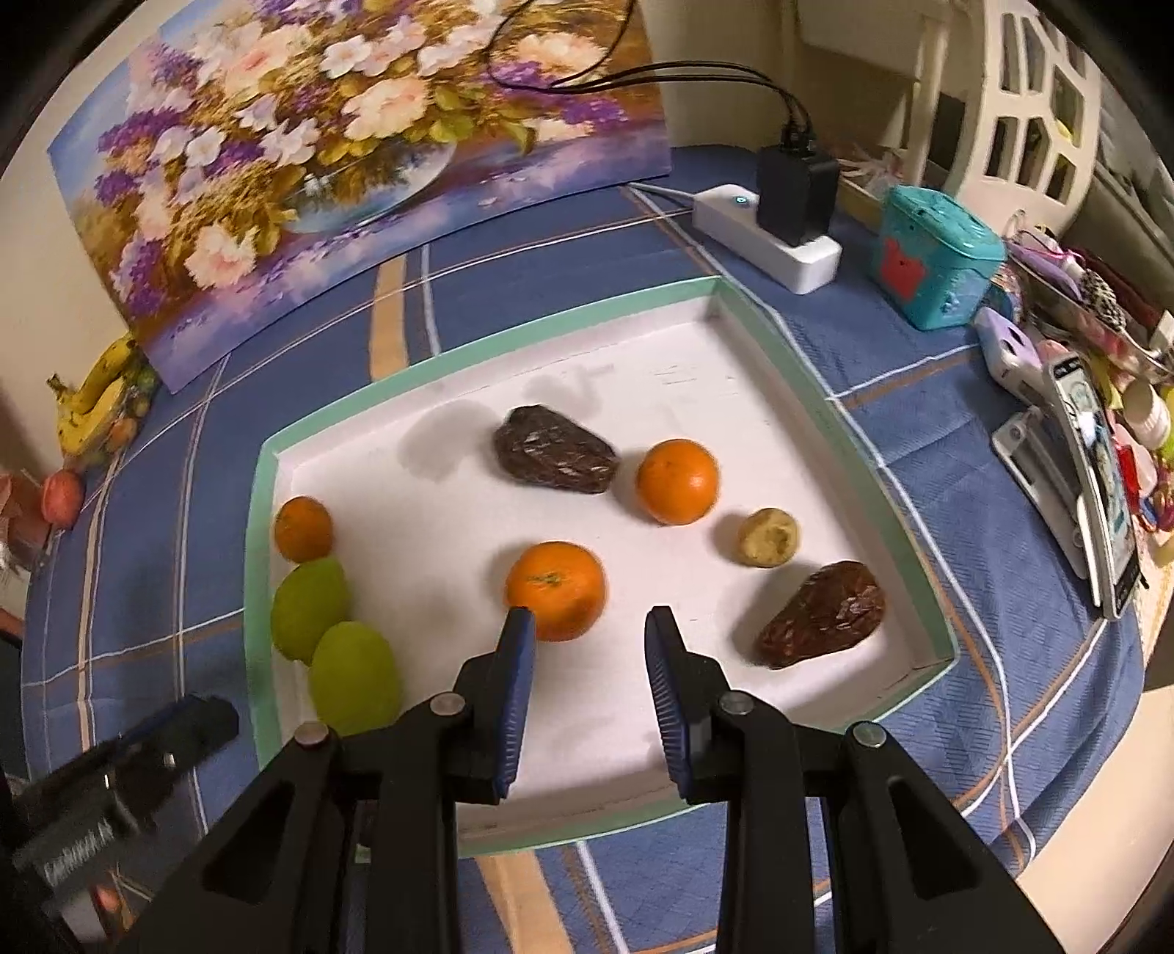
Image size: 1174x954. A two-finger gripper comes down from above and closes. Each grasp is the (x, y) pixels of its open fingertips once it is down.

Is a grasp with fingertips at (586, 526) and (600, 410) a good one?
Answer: Yes

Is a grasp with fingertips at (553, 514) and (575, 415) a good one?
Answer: Yes

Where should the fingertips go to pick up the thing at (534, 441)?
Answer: [[555, 536], [558, 400]]

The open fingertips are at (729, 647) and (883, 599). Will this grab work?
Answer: Yes

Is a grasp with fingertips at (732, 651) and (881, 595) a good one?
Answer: Yes

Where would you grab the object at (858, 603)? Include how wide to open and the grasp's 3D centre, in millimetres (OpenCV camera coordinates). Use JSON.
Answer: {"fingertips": [[798, 724], [822, 525]], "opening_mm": 86, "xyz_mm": [93, 47, 162]}

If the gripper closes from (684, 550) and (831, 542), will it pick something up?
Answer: No

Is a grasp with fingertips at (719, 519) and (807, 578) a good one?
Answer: No

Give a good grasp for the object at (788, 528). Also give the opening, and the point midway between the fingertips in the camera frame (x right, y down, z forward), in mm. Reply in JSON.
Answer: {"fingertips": [[715, 591], [802, 506]], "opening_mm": 58, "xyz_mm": [75, 18, 181]}

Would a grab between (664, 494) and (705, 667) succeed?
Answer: No

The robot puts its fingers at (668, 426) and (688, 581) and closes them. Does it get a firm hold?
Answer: Yes

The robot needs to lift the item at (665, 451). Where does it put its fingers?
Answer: [[613, 489], [740, 504]]

